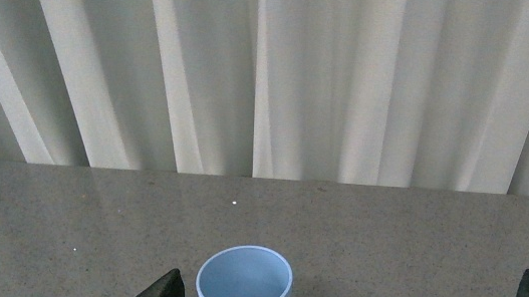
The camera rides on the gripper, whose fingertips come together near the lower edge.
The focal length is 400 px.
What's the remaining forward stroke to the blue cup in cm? 21.5 cm.
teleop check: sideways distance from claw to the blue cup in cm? Left by 7.1 cm.
